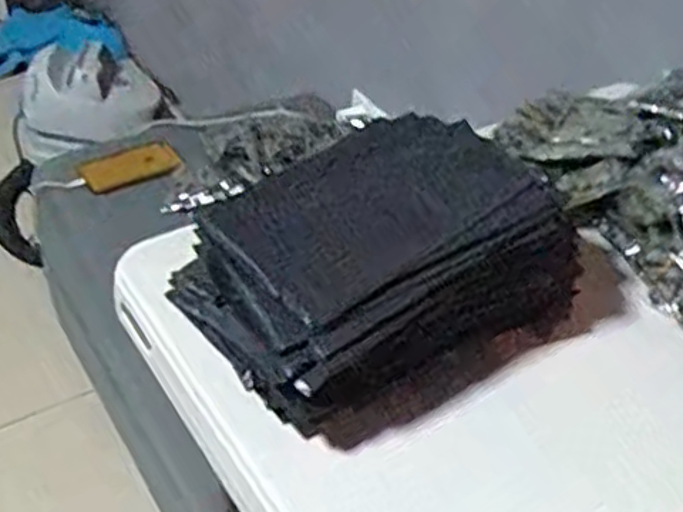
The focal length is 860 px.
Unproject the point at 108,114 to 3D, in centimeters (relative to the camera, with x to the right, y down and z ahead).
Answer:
(-47.9, -29.0, 180.2)

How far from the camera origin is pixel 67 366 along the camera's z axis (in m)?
1.95

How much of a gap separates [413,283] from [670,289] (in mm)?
227

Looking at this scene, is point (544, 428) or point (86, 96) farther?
point (86, 96)

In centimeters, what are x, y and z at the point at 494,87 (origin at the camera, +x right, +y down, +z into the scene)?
(24.0, -26.4, 135.6)

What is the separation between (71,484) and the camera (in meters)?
1.54

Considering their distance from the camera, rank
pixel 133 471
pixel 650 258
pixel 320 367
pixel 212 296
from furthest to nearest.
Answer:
pixel 133 471 → pixel 650 258 → pixel 212 296 → pixel 320 367

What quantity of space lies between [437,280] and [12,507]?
1258mm

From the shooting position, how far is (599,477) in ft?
1.95

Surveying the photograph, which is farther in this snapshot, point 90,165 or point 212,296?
point 90,165

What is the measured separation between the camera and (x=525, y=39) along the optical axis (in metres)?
1.18

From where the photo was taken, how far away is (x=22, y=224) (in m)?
1.80

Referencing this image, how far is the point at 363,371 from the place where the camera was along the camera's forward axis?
53.2 centimetres

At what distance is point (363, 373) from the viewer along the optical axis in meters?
0.53

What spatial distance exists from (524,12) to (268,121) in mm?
443

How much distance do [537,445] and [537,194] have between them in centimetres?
17.7

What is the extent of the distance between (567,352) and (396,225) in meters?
0.15

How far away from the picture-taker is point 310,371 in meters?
0.51

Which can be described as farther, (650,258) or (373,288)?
(650,258)

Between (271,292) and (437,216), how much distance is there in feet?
0.42

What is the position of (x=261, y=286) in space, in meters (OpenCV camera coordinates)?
(-0.052, 0.020, 0.558)

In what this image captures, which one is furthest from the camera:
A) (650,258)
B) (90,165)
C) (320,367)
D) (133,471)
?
(133,471)

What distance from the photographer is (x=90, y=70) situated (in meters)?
1.71
